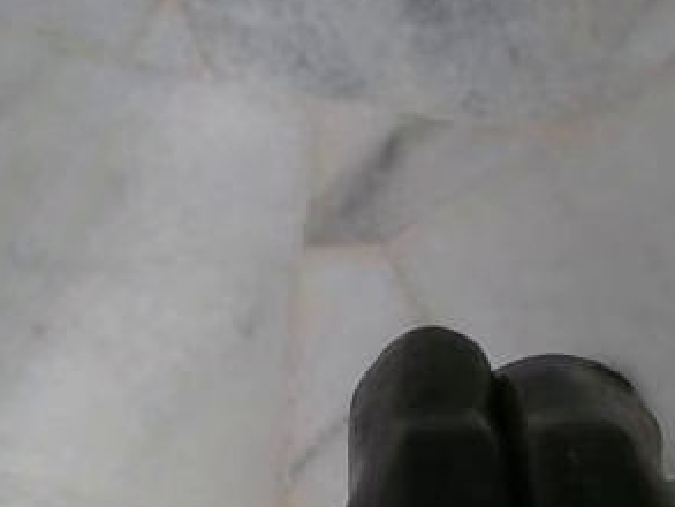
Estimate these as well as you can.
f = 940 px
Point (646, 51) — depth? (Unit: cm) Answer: 61.3 centimetres
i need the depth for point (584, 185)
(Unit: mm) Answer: 619 millimetres
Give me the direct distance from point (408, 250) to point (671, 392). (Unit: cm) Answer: 20.0 centimetres
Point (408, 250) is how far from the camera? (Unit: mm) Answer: 639 millimetres
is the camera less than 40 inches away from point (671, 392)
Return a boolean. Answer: true
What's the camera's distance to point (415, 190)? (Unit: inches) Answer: 25.1 inches
